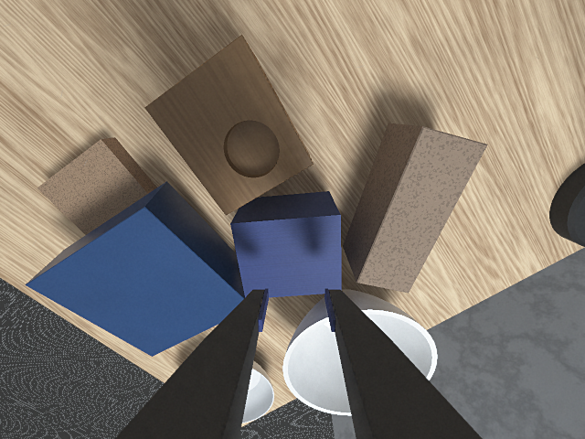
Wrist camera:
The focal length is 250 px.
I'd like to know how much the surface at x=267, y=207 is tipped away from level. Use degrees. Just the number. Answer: 90
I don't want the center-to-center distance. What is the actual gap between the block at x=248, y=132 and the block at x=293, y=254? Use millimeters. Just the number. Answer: 8
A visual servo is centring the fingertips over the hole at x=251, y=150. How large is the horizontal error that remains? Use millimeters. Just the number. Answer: 93
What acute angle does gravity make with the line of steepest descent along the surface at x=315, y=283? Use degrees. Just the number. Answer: 90
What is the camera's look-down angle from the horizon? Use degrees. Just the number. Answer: 67
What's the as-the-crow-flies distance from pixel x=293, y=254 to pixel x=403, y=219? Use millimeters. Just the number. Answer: 83
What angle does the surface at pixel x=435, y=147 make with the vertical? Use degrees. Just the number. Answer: 90
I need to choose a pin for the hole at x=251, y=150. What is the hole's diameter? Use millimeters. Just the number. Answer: 35
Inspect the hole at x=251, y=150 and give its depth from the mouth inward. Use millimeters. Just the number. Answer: 8
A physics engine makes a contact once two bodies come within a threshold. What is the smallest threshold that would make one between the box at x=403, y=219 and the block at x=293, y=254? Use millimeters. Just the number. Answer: 12
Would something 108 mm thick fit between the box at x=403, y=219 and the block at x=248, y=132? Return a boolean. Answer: false
